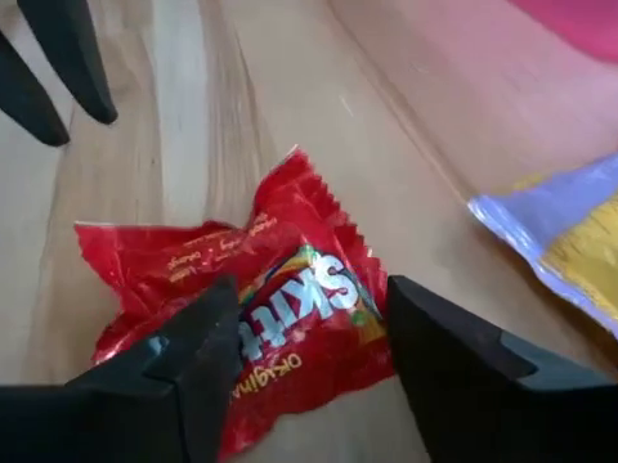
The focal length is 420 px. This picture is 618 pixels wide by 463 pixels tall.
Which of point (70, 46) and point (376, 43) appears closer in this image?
point (70, 46)

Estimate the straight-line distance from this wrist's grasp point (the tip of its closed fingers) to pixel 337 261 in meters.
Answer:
0.011

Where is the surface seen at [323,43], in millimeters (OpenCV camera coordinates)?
(7, -92, 203)

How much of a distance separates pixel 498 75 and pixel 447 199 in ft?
0.245

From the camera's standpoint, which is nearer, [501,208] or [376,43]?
[501,208]

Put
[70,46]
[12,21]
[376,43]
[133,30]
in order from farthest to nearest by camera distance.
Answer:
[12,21] → [133,30] → [376,43] → [70,46]

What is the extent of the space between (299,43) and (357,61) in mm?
34

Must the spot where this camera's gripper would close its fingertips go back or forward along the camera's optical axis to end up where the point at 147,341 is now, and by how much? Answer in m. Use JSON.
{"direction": "back", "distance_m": 0.043}

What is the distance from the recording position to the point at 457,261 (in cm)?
12.3

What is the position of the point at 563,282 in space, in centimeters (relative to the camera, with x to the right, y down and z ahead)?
(6.3, 1.3, 10.8)

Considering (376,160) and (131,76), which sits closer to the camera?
(376,160)

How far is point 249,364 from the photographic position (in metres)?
0.099

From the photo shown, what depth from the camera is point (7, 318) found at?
121 mm

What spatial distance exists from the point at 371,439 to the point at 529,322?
5.0cm

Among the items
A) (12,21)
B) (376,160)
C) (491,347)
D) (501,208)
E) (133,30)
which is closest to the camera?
(491,347)

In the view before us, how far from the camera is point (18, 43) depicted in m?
0.234

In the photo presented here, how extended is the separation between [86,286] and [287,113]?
0.100m

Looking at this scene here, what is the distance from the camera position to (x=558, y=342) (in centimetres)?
10.6

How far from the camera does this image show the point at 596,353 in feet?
0.342

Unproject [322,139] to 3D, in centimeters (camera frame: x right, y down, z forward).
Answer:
(0.5, -3.5, 16.0)

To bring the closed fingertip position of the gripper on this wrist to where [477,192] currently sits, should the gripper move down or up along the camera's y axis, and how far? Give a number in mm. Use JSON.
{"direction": "up", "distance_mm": 31}

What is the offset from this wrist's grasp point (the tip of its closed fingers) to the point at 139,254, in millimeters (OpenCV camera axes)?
(-51, -12, 6)

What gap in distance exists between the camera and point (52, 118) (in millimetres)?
97

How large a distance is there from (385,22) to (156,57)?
118mm

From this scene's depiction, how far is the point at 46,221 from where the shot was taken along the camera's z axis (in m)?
0.145

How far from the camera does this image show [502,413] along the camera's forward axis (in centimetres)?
6.3
